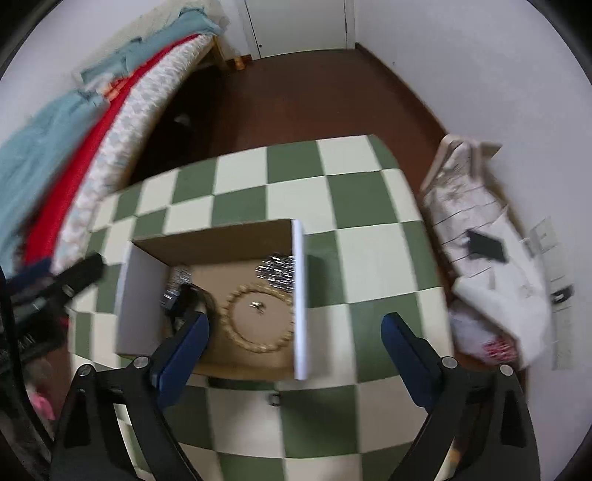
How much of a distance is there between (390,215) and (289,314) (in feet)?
0.519

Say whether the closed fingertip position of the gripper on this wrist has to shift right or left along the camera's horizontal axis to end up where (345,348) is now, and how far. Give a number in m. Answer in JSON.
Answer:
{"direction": "right", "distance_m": 0.048}

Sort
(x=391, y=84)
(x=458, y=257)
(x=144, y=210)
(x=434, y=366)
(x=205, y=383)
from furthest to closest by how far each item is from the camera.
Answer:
(x=391, y=84) → (x=458, y=257) → (x=144, y=210) → (x=205, y=383) → (x=434, y=366)

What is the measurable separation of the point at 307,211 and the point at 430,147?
976 millimetres

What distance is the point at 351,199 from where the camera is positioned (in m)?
0.262

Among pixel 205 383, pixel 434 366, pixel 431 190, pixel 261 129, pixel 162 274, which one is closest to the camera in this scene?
pixel 434 366

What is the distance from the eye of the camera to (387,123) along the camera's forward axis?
0.944 meters

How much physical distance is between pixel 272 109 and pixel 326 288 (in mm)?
1204

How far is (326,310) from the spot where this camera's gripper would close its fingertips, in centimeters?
9.6

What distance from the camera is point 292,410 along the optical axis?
0.597 feet

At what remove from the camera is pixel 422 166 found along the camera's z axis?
0.820 m

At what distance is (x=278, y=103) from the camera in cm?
110.9

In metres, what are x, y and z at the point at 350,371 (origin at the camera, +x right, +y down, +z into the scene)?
(0.053, 0.114, 0.191)

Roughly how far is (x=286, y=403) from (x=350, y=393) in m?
0.062

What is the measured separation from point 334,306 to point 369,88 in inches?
56.75

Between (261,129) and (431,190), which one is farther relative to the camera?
(261,129)

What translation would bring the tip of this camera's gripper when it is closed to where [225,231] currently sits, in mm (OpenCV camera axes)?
(-61, -54, 61)

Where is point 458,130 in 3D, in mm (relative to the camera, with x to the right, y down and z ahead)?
(710, -521, 690)

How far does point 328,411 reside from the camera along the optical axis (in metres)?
0.177

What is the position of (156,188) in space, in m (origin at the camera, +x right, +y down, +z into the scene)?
(-0.233, -0.106, 0.324)

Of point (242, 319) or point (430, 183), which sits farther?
point (430, 183)

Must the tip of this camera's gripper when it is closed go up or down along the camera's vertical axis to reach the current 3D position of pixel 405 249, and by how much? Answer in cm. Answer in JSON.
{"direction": "up", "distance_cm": 3.9}

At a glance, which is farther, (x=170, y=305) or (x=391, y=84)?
(x=391, y=84)

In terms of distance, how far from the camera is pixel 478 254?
435 millimetres

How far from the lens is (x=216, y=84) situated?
4.521 ft

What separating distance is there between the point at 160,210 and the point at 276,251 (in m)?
0.211

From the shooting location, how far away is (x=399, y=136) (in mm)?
899
